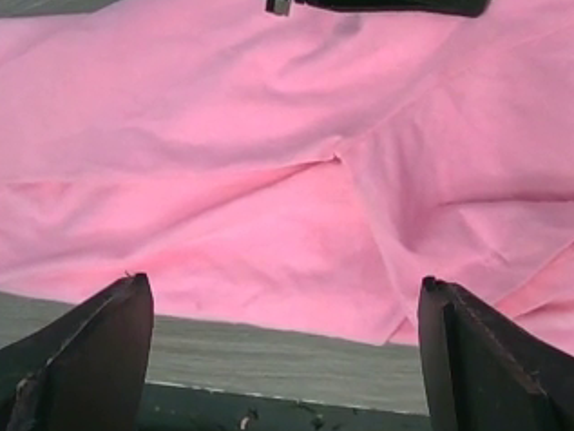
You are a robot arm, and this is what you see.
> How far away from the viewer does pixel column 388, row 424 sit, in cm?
38.9
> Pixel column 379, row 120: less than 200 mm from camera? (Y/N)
N.
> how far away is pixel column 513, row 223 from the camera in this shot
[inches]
12.1
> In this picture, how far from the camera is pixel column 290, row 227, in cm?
37.7
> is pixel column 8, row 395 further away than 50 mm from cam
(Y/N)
Y.
